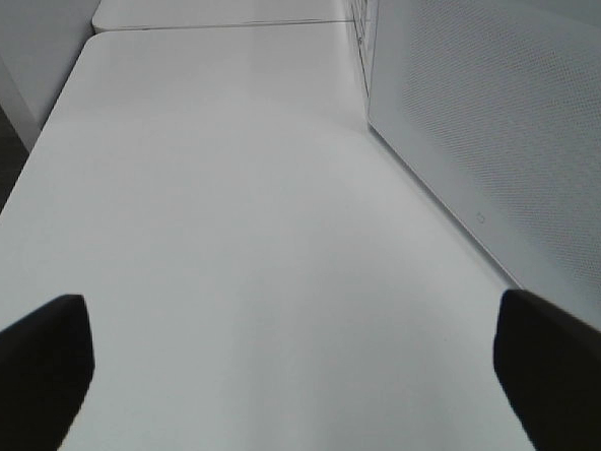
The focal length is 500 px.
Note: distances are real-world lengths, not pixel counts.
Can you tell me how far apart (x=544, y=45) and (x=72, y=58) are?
0.59m

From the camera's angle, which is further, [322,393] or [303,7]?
[303,7]

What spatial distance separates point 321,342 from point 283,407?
0.05m

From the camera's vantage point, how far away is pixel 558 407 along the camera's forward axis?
101mm

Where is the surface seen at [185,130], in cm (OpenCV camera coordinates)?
(-12.4, -10.2, 53.4)

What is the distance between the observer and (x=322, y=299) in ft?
1.29

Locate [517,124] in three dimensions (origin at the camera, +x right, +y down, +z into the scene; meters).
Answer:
(0.138, -0.065, 0.321)

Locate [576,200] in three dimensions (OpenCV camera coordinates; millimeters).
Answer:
(162, -15, 299)

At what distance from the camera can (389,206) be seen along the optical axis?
17.56 inches

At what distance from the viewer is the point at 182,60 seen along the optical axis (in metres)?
0.62

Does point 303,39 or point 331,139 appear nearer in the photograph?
point 331,139

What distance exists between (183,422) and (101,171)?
276 millimetres

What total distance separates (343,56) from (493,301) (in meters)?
0.35

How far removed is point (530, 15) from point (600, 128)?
7.4cm

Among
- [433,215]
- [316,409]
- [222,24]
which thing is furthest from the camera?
[222,24]

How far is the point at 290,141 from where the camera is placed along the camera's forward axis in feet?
1.67

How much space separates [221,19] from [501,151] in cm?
46.9

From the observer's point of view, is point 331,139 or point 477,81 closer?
point 477,81

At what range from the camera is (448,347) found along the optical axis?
0.36 metres

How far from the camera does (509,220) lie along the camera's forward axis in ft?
1.20

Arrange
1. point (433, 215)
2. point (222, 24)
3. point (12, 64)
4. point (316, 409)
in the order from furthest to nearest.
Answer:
point (222, 24), point (12, 64), point (433, 215), point (316, 409)

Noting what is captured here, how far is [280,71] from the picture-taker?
585 mm

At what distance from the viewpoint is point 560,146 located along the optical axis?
0.29 m
